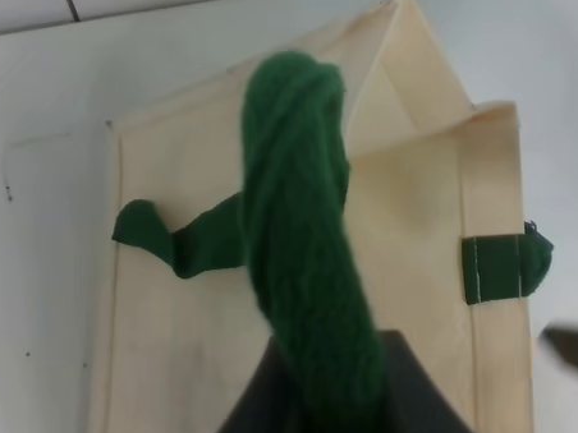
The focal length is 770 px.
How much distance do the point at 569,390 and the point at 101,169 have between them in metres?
0.295

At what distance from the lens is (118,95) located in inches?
18.04

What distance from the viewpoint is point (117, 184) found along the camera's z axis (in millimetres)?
446

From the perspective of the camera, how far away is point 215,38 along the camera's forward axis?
0.468 meters

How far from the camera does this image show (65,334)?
0.428 metres

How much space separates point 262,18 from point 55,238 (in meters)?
0.178

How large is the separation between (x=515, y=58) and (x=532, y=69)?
13 millimetres

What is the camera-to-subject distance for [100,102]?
0.457 m

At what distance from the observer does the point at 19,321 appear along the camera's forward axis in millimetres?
428

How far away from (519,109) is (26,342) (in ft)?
1.051

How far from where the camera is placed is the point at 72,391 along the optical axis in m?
0.423

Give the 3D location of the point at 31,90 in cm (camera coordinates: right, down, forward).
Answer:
(-14.9, -7.3, 45.5)

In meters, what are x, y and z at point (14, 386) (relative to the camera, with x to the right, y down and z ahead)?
(-0.145, 0.090, 0.421)

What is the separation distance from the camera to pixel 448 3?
0.493 meters

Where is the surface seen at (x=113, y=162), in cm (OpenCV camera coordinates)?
(-10.1, -3.1, 45.0)

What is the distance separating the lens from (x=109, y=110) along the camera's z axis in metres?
0.456

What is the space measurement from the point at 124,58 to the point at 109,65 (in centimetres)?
1.0
